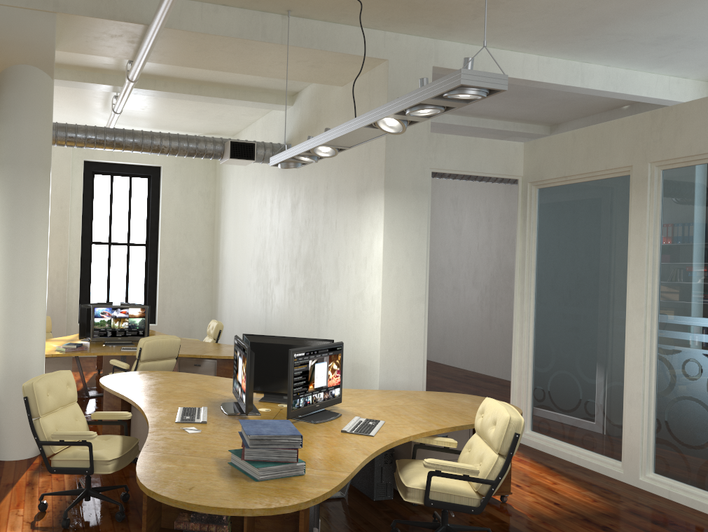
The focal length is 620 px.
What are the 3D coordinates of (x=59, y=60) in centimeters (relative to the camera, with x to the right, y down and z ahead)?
(-369, -261, 732)

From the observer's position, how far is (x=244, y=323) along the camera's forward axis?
10863 mm

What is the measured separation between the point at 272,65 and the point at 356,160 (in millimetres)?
1456

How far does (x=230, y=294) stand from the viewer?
11.7 m

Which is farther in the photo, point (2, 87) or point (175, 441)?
point (2, 87)

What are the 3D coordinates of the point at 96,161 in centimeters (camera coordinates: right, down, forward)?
(-516, -213, 1189)

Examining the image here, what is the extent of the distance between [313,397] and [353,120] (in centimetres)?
209

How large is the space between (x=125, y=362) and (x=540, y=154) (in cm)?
642

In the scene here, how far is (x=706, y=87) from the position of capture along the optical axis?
8.96 m

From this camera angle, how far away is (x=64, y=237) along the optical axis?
36.9 ft

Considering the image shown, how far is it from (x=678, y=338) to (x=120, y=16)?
18.9 ft

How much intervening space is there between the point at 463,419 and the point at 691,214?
8.92 ft

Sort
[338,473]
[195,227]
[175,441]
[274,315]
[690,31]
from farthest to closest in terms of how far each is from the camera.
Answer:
[195,227]
[274,315]
[690,31]
[175,441]
[338,473]

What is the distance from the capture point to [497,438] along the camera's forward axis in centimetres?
419

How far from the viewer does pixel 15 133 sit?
5307 mm

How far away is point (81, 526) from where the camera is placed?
162 inches

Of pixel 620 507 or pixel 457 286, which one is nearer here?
pixel 620 507

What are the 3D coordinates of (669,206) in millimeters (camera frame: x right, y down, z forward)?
(2735, -527, 6170)

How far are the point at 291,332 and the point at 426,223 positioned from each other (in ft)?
9.47

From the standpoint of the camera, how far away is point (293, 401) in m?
4.52

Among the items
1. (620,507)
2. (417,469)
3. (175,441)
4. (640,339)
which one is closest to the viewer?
(175,441)

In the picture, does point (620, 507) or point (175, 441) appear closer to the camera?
point (175, 441)

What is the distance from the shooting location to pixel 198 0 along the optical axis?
5818 mm
